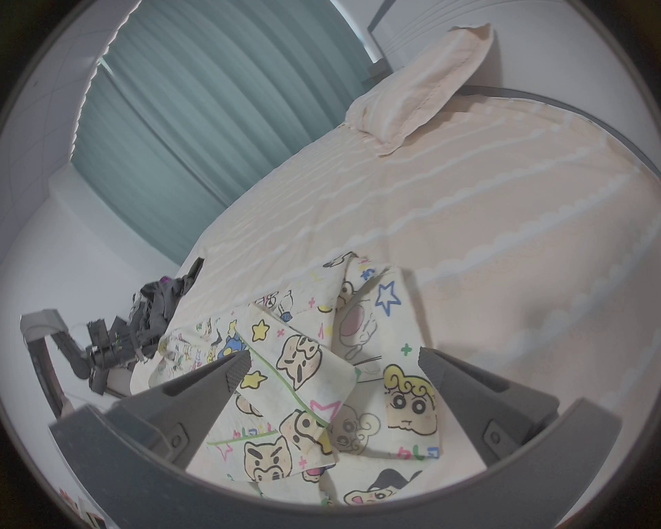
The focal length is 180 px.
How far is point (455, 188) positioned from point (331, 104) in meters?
1.43

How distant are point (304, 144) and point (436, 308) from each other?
1.55 m

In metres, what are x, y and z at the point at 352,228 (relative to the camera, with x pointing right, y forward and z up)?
(0.029, 0.231, 0.048)

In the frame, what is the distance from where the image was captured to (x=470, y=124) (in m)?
0.23

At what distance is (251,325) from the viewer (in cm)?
17.7

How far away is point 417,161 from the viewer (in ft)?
0.82

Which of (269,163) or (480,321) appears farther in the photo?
(269,163)

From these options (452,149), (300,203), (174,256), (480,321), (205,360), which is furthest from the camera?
(174,256)

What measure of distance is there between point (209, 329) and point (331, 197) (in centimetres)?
33.8

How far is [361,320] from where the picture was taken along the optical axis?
5.75 inches

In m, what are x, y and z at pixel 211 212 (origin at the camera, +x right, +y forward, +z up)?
(-1.266, 1.644, 0.557)

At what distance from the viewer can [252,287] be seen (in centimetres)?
28.7

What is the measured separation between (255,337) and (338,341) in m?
0.09

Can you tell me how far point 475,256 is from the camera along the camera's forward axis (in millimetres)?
123

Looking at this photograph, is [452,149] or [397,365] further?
[452,149]

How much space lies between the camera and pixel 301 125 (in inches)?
45.60

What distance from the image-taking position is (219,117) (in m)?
1.02

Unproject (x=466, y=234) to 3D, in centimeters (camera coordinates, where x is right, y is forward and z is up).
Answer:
(12.6, 13.8, 2.8)

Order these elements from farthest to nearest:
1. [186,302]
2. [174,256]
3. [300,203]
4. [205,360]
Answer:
[174,256]
[186,302]
[300,203]
[205,360]

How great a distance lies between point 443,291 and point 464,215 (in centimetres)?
8.8

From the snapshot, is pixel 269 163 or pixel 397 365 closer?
pixel 397 365

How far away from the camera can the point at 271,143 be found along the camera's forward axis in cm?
123.9

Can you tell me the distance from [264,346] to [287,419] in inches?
2.98
